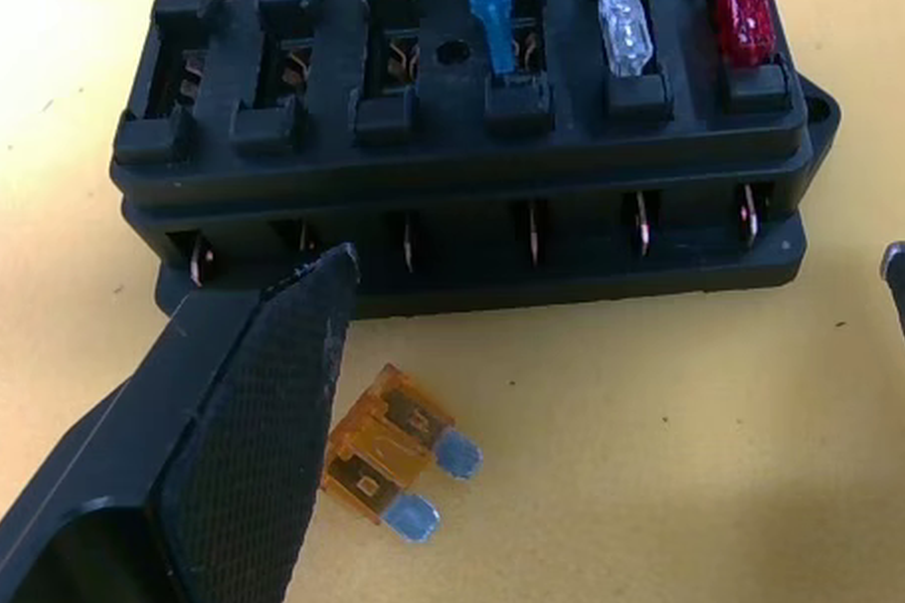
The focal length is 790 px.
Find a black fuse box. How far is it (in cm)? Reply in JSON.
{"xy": [311, 114], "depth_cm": 10.6}
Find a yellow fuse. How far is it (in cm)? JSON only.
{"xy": [394, 432], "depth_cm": 10.6}
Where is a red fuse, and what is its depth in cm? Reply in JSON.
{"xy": [742, 18], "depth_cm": 10.0}
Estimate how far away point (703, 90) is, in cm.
10.2
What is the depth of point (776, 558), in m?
0.095
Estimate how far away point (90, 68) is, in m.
0.150
